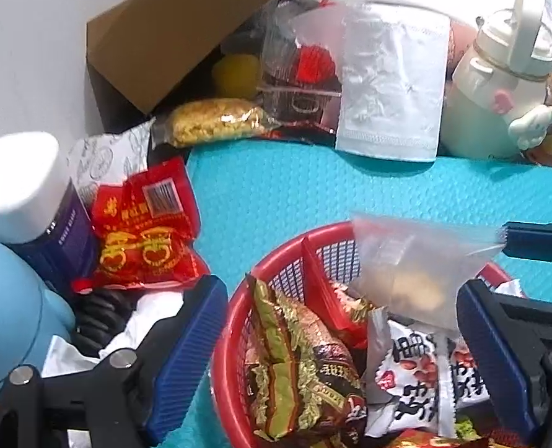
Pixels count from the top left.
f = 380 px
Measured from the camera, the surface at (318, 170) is 31.4 centimetres away.
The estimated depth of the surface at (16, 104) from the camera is 22.5 centimetres.
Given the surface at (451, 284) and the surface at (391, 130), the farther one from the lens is the surface at (391, 130).
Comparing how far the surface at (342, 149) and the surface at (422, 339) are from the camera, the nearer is the surface at (422, 339).
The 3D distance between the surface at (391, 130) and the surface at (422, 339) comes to 18.1 centimetres.
